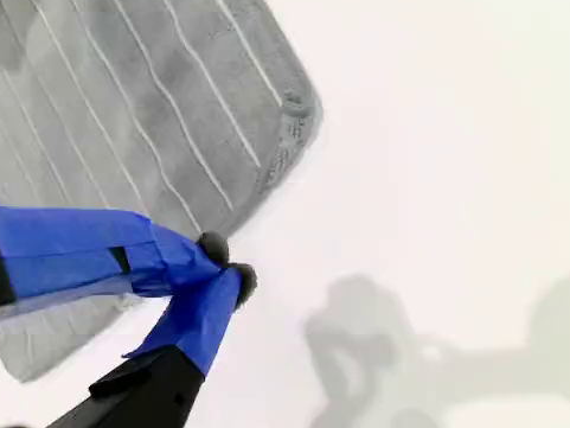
More than 10 cm between the camera and the point at <532, 138>? Return a boolean.
true
Find the distance between the point at <267, 148> and the camera. In centimeters, please. A rough figure will do.
Estimated at 25 cm.
Where along the depth axis is the point at <261, 237>, counting from the camera in centimeters? A rough figure will do.
Approximately 25 cm.
For the point at <567, 390> and the point at <335, 306>, which is farther from the camera?
I think the point at <335, 306>.
Report the depth value at the point at <145, 197>. In centimeters, please. A rough figure will do.
It's roughly 29 cm from the lens.
Need depth of the point at <416, 29> from the camera. In centimeters, please. A rough figure will do.
It's roughly 21 cm from the lens.
